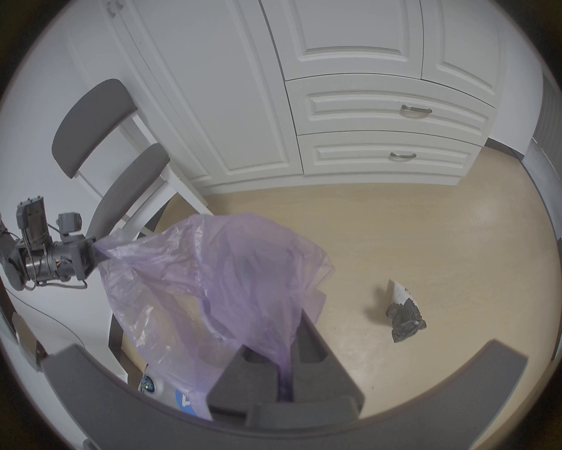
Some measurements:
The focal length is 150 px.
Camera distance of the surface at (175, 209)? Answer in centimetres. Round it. 90 cm
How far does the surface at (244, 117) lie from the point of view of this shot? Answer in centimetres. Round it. 43 cm
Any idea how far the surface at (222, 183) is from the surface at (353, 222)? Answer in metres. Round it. 0.66 m
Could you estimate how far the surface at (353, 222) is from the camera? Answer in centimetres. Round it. 55 cm
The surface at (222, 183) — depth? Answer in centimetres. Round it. 75 cm
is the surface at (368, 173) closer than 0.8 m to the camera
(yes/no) yes
